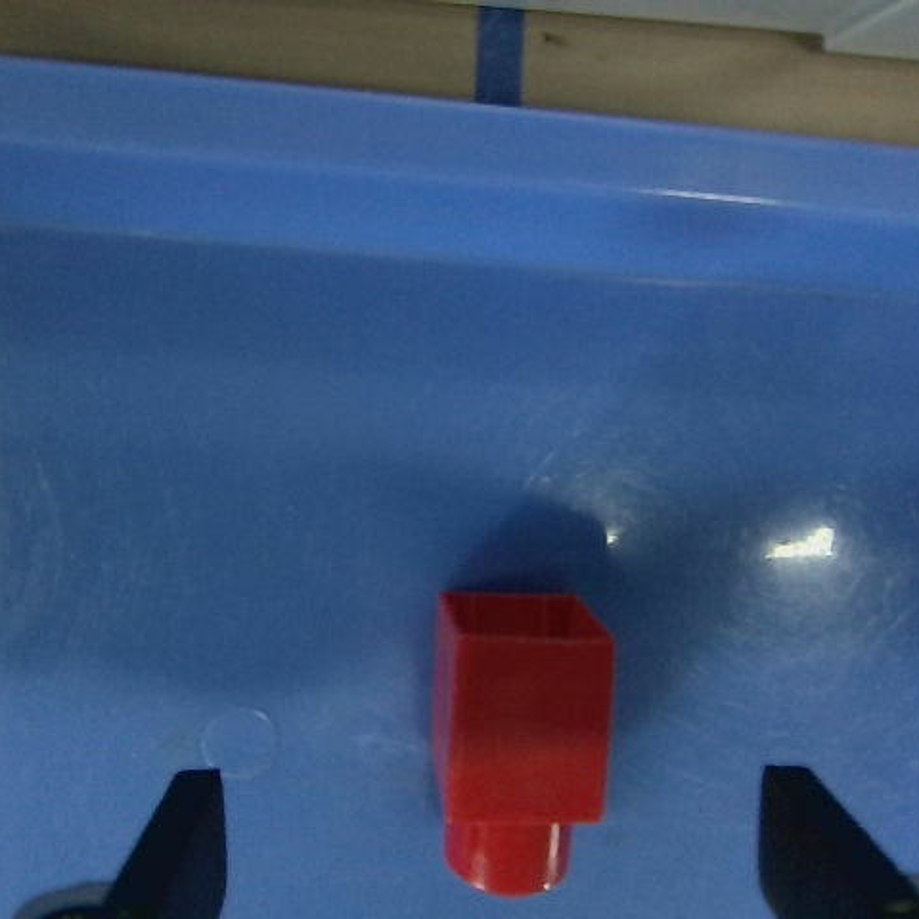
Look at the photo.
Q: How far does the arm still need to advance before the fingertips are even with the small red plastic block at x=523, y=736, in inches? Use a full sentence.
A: The axial distance from the jaws to the small red plastic block at x=523, y=736 is 0.4 in.
